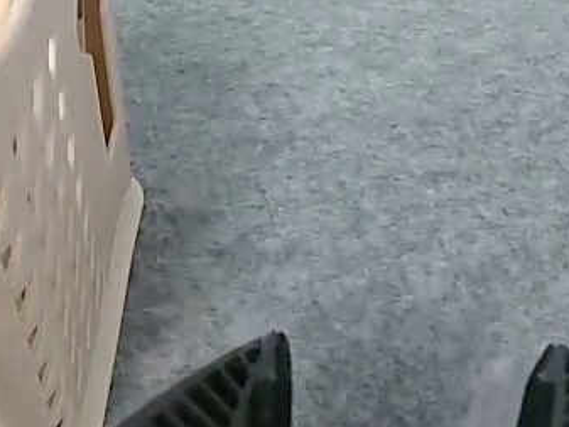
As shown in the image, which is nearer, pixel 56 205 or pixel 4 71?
pixel 4 71

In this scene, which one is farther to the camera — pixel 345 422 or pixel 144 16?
pixel 144 16

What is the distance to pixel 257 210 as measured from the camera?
32.7 centimetres

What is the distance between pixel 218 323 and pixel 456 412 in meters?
0.093

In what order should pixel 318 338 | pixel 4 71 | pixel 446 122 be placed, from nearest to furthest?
pixel 4 71 < pixel 318 338 < pixel 446 122

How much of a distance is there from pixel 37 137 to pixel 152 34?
0.776 feet

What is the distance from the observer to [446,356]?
0.281m

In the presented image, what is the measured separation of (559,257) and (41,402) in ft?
0.691

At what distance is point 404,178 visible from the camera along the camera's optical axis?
0.343 m

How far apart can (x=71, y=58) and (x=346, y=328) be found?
0.466 ft

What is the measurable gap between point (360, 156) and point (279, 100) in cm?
5.3

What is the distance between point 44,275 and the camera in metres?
0.198

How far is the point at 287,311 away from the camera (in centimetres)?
29.3

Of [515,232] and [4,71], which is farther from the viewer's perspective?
[515,232]

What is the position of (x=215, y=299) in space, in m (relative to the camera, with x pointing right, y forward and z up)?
(-0.026, 0.296, -0.033)

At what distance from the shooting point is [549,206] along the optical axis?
333 mm

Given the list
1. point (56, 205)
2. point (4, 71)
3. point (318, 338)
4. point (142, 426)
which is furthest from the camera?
point (318, 338)

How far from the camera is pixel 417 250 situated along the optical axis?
315mm

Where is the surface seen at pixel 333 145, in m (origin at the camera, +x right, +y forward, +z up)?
(0.023, 0.355, 0.032)

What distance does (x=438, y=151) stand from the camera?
35.6 cm

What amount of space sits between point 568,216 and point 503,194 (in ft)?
0.097

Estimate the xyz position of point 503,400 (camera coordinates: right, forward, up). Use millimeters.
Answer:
(79, 269, -68)

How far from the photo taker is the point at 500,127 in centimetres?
36.9
